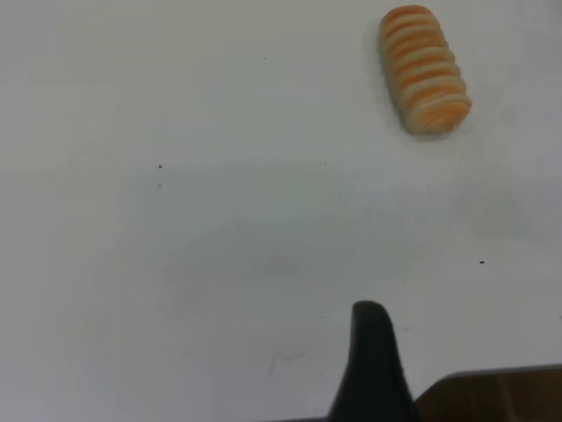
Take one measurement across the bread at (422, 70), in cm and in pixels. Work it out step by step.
Real size ≈ 6.7 cm
Endpoints: (387, 84), (454, 58)
Apparent size = √((454 − 387)² + (84 − 58)²) = 72 px
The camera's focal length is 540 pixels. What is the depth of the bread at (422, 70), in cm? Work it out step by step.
Distance from the camera = focal length × real size ÷ apparent size = 540 × 6.7 ÷ 72 = 50.2 cm
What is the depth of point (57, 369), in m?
0.413
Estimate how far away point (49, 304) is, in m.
0.436
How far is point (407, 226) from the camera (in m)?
0.473
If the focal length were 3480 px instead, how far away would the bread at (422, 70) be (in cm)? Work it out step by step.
Distance from the camera = focal length × real size ÷ apparent size = 3480 × 6.7 ÷ 72 = 323.8 cm
